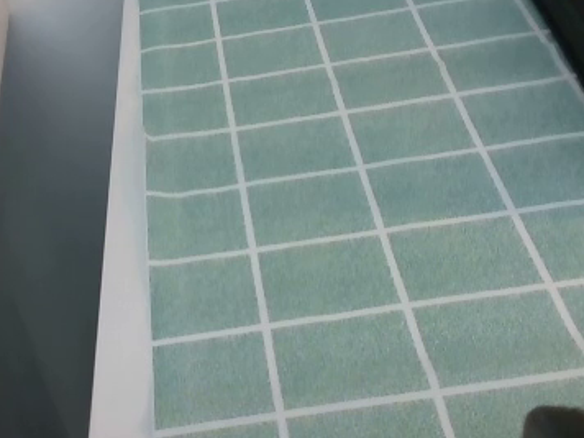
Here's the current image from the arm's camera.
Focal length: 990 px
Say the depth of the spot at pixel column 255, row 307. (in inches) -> 15.8
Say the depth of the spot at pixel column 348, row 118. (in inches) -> 19.3
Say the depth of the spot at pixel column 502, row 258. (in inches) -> 16.3
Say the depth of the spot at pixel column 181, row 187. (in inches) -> 18.0
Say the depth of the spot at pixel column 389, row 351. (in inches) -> 15.0
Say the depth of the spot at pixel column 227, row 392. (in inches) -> 14.5
